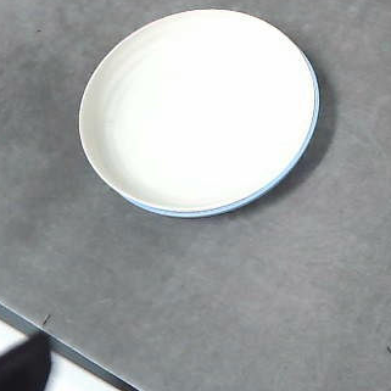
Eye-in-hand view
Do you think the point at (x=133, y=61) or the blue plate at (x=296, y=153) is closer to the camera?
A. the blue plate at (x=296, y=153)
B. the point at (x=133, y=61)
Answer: A. the blue plate at (x=296, y=153)
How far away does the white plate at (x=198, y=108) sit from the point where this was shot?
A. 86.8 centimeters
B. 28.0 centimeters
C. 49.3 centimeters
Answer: C. 49.3 centimeters
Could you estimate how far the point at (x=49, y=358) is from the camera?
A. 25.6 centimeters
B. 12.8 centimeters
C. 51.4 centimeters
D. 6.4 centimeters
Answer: B. 12.8 centimeters
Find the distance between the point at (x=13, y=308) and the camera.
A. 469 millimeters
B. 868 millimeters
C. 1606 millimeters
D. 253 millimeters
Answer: A. 469 millimeters
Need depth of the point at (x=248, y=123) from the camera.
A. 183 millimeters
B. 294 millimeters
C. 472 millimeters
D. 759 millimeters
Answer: C. 472 millimeters
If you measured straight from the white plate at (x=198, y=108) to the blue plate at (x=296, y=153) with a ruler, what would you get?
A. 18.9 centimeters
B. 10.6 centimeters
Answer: B. 10.6 centimeters
